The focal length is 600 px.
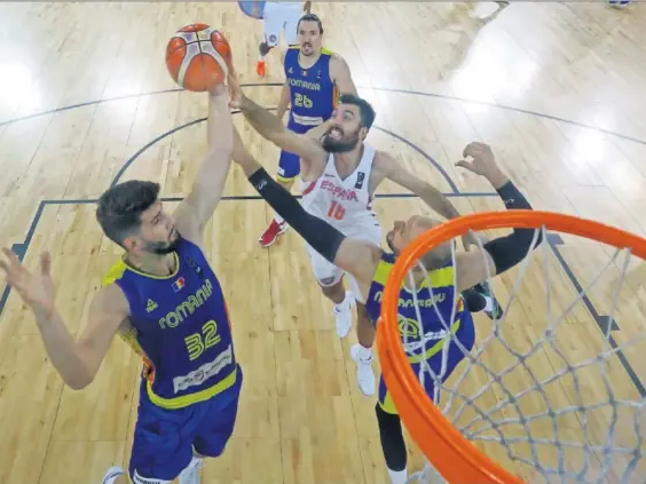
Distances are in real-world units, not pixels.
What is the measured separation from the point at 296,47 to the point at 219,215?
1.66 meters

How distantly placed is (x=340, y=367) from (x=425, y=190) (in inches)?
54.4

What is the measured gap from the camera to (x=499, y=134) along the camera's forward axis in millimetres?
7042

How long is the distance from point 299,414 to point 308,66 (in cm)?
272

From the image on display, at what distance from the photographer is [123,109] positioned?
7.17 meters

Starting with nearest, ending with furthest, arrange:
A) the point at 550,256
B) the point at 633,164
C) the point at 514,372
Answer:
the point at 514,372, the point at 550,256, the point at 633,164

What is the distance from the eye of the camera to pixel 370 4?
10875mm

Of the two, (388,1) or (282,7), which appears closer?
(282,7)

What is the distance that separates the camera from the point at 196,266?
8.36ft

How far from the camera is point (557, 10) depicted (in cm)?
1059

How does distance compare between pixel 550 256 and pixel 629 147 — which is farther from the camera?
pixel 629 147

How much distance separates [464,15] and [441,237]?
29.8 ft

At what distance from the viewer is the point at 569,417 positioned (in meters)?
3.88

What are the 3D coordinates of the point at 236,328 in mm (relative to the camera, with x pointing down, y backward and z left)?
(649, -4432, 645)

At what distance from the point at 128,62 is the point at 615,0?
827cm

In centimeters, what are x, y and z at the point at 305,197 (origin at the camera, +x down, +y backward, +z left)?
(-31, -412, 12)

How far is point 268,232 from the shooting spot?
520 centimetres

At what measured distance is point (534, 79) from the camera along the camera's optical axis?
27.4ft

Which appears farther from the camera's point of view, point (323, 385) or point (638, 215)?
point (638, 215)

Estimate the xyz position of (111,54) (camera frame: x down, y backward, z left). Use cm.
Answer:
(-273, -860, 307)

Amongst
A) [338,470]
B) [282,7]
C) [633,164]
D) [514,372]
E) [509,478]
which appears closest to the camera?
[509,478]

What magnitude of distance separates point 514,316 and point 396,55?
5.46 m

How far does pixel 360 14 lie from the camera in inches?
407
